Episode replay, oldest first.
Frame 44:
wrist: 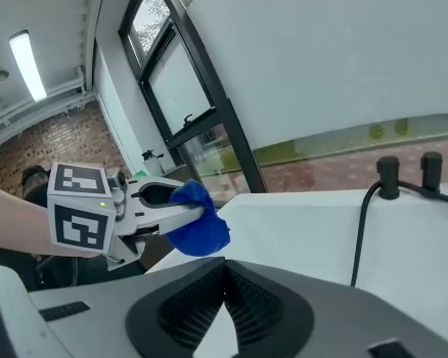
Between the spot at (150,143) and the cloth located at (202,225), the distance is 163 cm.
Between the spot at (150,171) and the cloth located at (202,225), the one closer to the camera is the cloth located at (202,225).
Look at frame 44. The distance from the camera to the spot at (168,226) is 19 cm.
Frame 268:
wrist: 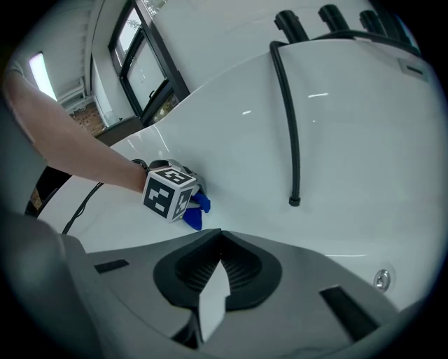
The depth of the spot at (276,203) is 23 cm.
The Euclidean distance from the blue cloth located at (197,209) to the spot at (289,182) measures 26 cm.
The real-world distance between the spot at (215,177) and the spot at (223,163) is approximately 5 cm.
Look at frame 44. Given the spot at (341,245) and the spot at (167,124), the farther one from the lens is the spot at (167,124).
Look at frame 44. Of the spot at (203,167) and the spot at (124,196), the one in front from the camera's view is the spot at (124,196).
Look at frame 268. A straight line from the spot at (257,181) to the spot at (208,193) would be 16 cm long.
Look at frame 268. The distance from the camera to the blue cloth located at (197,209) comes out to 32 cm.
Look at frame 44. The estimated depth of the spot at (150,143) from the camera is 158 cm.
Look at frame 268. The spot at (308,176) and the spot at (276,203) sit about 9 cm from each other.
